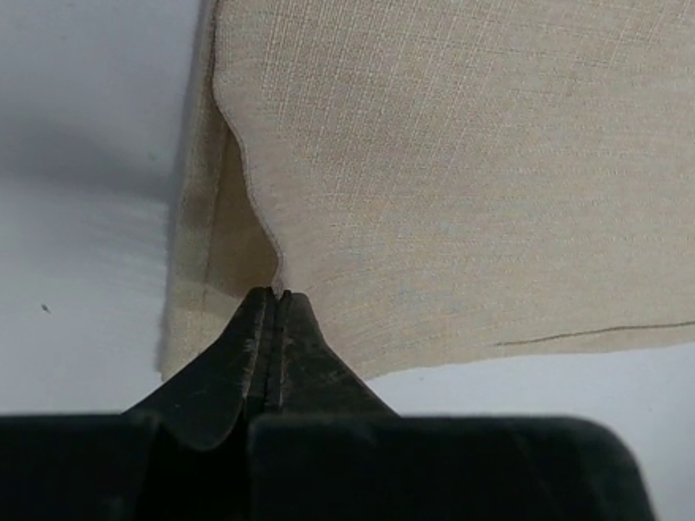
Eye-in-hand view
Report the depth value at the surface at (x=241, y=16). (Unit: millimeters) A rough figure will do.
130 millimeters

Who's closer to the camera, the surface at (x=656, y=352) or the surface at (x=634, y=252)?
The surface at (x=634, y=252)

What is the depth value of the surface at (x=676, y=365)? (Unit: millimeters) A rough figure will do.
309 millimeters

